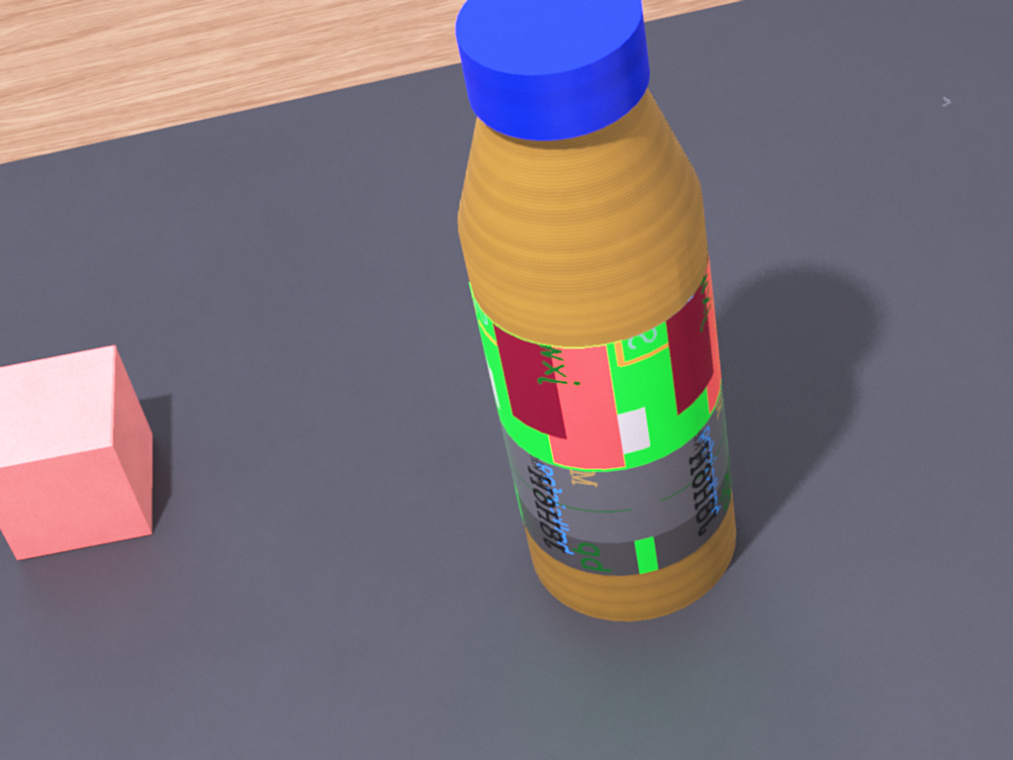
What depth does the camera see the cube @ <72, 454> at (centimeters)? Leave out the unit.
40.2
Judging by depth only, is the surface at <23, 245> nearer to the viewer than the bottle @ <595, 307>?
No
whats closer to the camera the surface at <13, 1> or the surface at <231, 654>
surface at <231, 654>
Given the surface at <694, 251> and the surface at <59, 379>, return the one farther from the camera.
surface at <59, 379>
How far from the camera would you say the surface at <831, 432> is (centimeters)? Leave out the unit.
41.4
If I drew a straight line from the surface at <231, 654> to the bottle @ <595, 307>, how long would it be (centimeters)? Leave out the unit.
12.2
